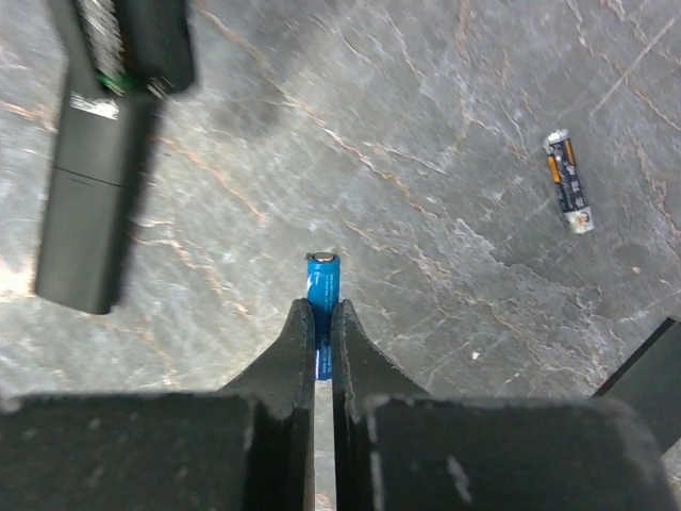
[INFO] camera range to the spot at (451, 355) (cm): 20.8
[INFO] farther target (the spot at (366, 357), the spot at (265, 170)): spot at (265, 170)
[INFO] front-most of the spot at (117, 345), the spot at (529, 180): spot at (529, 180)
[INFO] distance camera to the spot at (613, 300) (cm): 19.7
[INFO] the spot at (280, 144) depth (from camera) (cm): 20.0
